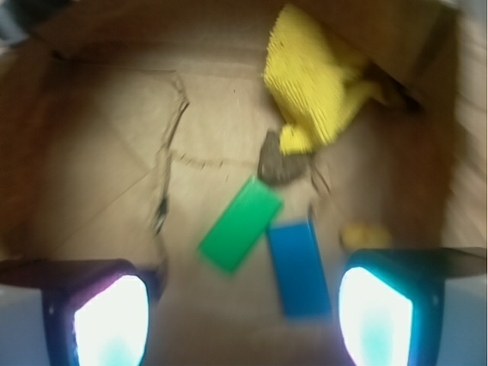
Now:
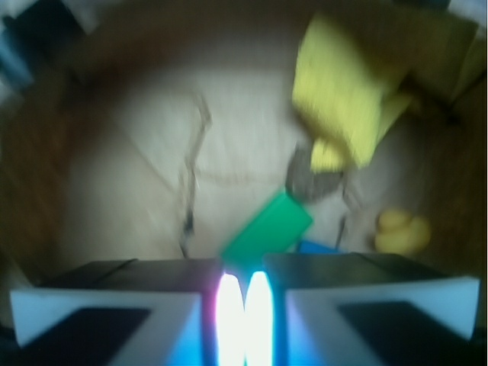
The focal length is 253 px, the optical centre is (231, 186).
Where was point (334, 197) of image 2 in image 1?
[303, 182]
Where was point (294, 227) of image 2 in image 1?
[265, 208]
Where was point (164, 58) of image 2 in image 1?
[144, 44]
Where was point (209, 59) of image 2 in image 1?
[188, 46]
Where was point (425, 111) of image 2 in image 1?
[389, 100]
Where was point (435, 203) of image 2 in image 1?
[399, 188]
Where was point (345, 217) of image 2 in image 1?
[312, 203]
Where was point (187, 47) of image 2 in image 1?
[167, 34]
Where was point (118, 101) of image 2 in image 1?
[98, 84]
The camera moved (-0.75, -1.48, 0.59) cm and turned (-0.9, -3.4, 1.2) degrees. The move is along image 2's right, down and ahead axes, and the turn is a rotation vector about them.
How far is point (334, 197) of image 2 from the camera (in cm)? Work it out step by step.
In image 1: (303, 182)
Lens distortion: small
With the camera's turn undone = (303, 182) rotated by (0.9, 3.4, -1.2) degrees = (319, 176)
Shift in y = 176 − 197 = -21 px
Pixels from centre = 176 − 186 = -10 px
Depth = (focal length × move down − pixels from centre × move ahead) ÷ shift = (253 × (-1.48) − (-10) × 0.59) ÷ (-21) = (-374.44 − (-5.9)) ÷ (-21) = -368.54 ÷ (-21) = 17.5 cm
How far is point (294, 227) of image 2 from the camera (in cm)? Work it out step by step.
In image 1: (265, 208)
Lens distortion: small
With the camera's turn undone = (265, 208) rotated by (0.9, 3.4, -1.2) degrees = (281, 203)
Shift in y = 203 − 227 = -24 px
Pixels from centre = 203 − 186 = 17 px
Depth = (focal length × move down − pixels from centre × move ahead) ÷ shift = (253 × (-1.48) − 17 × 0.59) ÷ (-24) = (-374.44 − 10.03) ÷ (-24) = -384.47 ÷ (-24) = 16.0 cm
